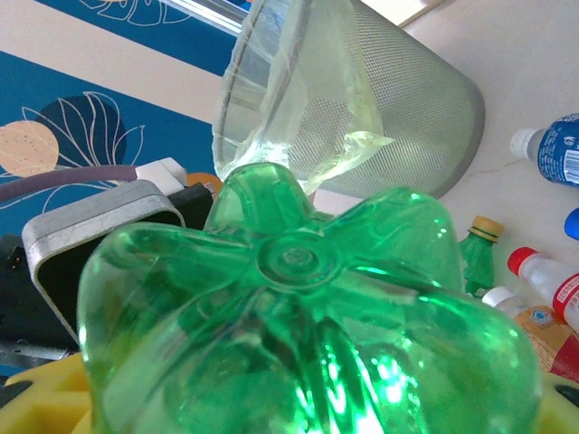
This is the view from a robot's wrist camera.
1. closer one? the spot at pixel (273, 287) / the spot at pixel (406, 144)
That would be the spot at pixel (273, 287).
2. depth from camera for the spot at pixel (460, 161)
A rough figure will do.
Roughly 45cm.
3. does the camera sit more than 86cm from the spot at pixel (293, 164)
No.
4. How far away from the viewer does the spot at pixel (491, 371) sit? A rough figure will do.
Looks like 6cm.
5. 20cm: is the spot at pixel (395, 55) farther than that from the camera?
Yes.
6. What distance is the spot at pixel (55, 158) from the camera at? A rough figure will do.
Its depth is about 64cm.
